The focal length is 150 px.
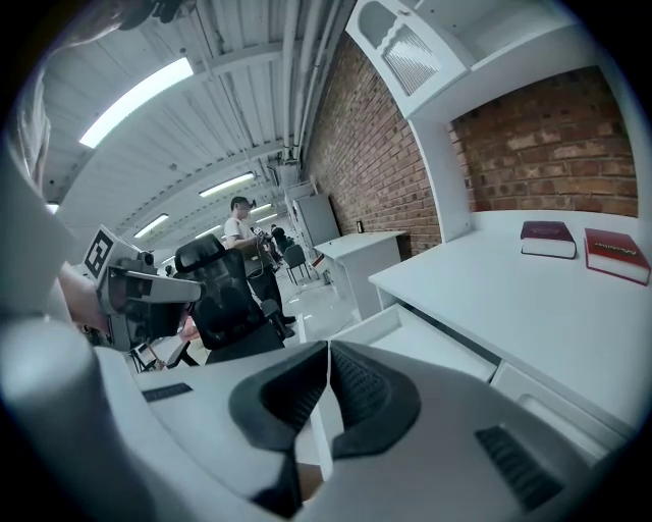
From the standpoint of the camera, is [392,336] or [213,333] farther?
[213,333]

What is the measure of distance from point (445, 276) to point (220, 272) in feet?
3.713

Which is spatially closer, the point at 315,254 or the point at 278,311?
the point at 278,311

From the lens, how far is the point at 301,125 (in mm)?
1761

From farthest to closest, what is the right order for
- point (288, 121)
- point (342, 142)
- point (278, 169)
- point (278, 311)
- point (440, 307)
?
point (278, 169), point (288, 121), point (342, 142), point (278, 311), point (440, 307)

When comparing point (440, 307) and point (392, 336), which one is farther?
point (392, 336)

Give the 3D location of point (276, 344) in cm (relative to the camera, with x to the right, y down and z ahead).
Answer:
(-27.3, 42.7, 74.4)

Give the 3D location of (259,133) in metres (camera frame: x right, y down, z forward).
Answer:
(-1.149, -2.192, 1.994)

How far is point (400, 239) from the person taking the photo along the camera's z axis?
122.0cm

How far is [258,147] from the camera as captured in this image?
2.309m

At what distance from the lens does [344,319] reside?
158.2 centimetres

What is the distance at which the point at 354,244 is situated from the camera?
1.242 m

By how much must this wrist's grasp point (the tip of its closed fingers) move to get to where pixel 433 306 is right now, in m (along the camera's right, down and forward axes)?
(0.209, 0.028, 0.150)

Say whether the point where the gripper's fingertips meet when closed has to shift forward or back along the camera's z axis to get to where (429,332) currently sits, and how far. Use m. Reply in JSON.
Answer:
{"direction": "forward", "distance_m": 0.242}

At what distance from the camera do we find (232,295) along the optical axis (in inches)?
35.15

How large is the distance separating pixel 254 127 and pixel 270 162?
1.126 metres

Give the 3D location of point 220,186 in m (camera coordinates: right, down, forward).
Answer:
(-2.054, -1.491, 2.416)

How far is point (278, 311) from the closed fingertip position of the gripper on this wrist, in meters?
0.682

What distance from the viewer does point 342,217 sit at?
2237 mm

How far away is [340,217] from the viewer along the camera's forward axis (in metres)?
2.305

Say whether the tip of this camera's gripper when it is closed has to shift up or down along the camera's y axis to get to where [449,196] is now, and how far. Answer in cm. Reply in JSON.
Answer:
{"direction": "up", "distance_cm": 32.2}

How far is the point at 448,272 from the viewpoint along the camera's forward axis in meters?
0.337

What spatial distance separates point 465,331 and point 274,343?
827mm

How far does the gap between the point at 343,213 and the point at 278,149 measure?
6.054ft

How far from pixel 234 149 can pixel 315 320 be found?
10.201 feet

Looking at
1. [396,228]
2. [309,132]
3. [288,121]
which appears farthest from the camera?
[309,132]

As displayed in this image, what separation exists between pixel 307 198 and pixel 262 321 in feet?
6.426
